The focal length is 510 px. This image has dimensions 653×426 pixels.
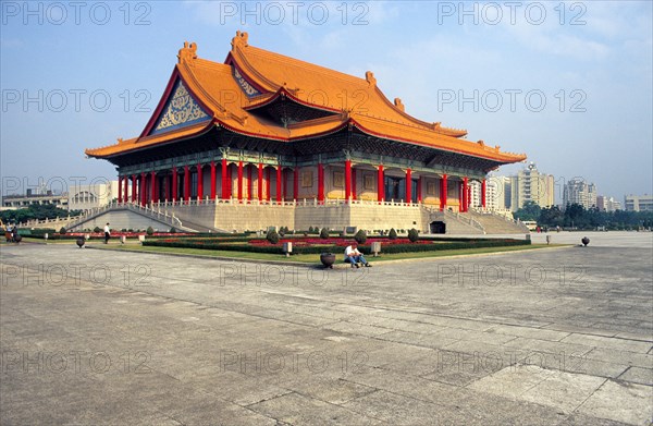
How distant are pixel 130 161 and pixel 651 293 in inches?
2186

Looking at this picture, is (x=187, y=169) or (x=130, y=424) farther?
(x=187, y=169)

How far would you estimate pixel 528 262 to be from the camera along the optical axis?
19922 millimetres

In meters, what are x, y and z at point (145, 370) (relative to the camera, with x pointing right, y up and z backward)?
(-2.10, -1.83, -5.97)

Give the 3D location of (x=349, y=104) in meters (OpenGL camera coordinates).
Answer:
(2.56, 11.89, -56.16)

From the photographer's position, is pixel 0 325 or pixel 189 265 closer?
pixel 0 325

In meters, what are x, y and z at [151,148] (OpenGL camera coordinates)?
(-17.56, 6.45, -51.66)

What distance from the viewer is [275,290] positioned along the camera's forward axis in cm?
1238

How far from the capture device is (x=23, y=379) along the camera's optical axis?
561 centimetres

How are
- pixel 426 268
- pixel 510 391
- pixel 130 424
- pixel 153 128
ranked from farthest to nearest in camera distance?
pixel 153 128, pixel 426 268, pixel 510 391, pixel 130 424

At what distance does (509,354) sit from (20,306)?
30.2ft

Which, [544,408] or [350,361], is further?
[350,361]

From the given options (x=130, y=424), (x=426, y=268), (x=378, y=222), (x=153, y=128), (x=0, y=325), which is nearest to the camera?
(x=130, y=424)

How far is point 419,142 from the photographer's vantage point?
48.0 metres

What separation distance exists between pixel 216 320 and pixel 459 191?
55244 mm

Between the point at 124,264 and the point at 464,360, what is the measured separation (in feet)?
51.6

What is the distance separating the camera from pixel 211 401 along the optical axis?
4996mm

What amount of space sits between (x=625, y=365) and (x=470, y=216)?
45.9 meters

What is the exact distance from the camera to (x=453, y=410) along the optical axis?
478cm

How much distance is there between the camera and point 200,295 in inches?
458

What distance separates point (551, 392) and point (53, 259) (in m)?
20.6

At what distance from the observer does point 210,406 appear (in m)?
4.86

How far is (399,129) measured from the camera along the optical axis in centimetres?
5006
